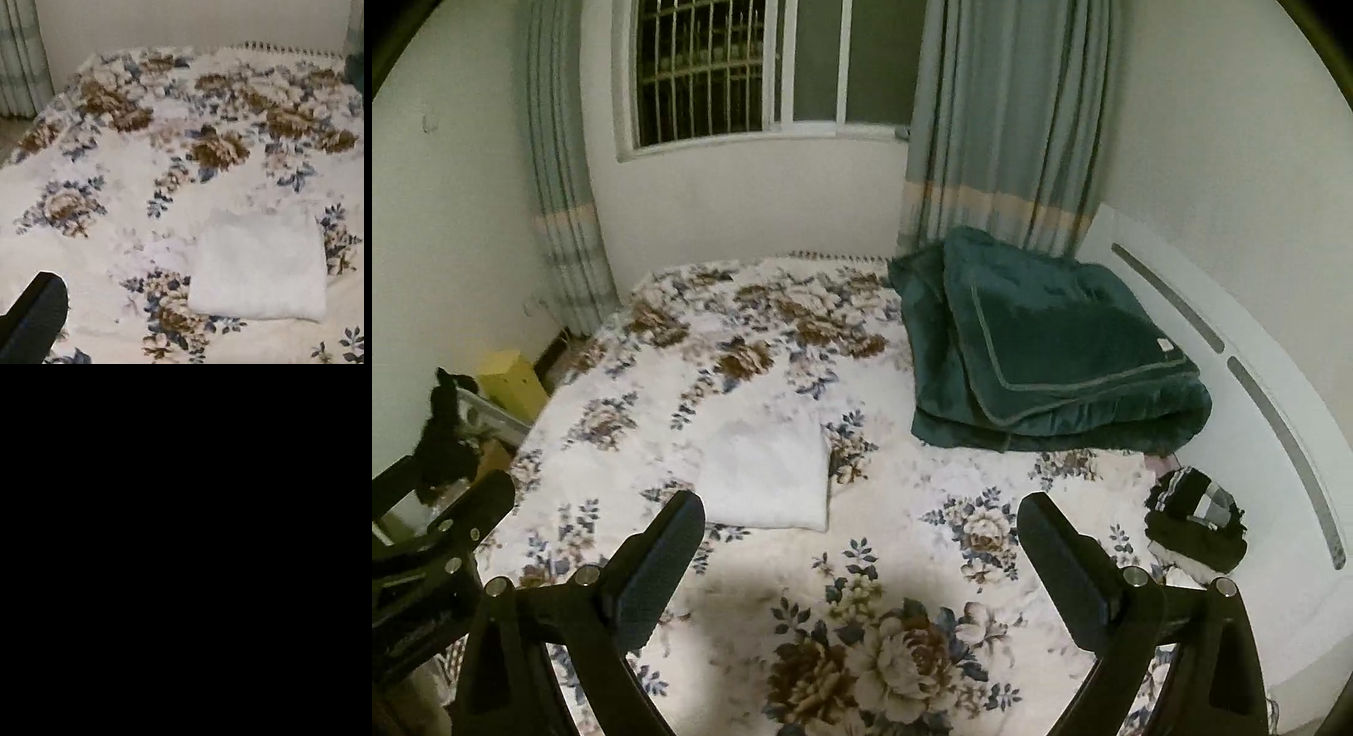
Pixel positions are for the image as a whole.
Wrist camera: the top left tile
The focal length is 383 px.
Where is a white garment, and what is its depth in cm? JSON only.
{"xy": [261, 272], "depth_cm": 72.0}
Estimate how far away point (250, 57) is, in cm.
138.4
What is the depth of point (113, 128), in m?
1.092
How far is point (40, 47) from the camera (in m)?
1.754
